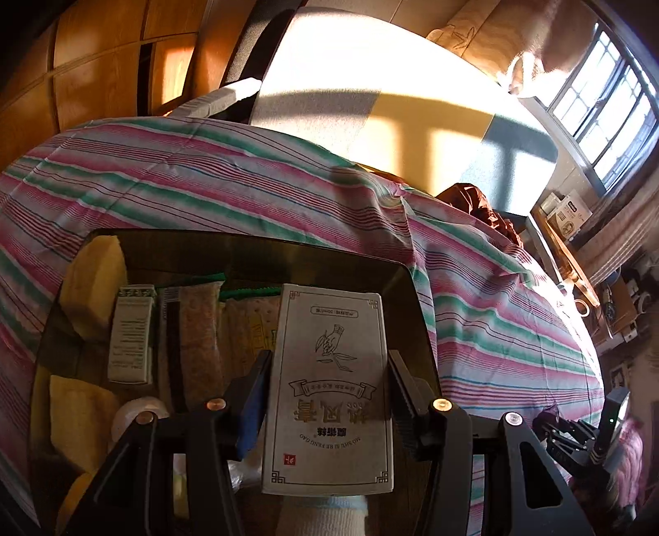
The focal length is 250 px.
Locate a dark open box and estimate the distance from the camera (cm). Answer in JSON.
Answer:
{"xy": [406, 289], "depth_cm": 20.2}

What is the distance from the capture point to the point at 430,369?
0.163 meters

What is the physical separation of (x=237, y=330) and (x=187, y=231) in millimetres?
82

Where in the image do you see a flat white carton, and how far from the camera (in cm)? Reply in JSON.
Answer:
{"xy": [332, 388], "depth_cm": 9.7}

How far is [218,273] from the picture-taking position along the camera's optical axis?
18.2 cm

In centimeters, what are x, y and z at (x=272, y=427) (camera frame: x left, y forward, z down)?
(2.1, 8.4, 5.3)

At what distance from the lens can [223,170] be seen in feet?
0.917

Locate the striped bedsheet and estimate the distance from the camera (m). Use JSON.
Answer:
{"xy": [247, 182], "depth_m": 0.281}

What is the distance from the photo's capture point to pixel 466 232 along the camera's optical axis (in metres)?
0.337

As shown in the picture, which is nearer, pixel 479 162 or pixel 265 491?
pixel 265 491

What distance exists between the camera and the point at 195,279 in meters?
0.176

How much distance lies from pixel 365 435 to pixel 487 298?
0.318 meters

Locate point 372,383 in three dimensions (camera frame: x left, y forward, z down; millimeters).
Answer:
(-19, 101, 40)

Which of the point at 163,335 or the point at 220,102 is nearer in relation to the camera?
the point at 163,335

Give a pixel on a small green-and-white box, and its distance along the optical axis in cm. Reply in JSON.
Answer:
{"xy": [131, 340], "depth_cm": 12.6}

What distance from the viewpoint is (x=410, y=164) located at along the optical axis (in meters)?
0.752

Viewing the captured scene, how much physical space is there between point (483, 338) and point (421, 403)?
250 millimetres

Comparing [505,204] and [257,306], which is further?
[505,204]

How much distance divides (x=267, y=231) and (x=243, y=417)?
0.208 metres

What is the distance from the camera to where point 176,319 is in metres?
0.151

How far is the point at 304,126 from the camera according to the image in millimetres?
712
